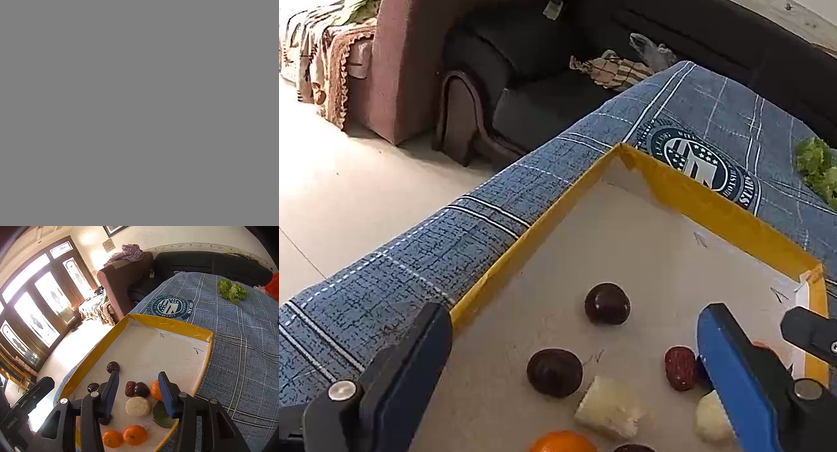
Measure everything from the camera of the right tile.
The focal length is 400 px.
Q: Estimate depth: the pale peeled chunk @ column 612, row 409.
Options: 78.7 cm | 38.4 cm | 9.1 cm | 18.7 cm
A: 18.7 cm
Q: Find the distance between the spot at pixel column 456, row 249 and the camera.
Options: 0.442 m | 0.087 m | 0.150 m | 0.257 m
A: 0.257 m
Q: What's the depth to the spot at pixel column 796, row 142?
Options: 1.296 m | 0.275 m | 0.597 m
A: 0.597 m
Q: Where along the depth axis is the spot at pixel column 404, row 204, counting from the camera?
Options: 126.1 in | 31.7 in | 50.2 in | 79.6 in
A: 50.2 in
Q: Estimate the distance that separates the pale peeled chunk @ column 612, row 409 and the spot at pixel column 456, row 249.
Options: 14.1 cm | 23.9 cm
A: 14.1 cm
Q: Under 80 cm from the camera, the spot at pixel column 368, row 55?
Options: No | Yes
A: No
